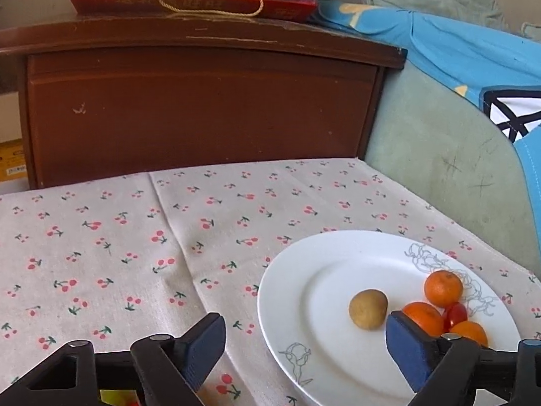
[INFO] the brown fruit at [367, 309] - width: 27 mm.
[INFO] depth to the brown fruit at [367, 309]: 250 mm.
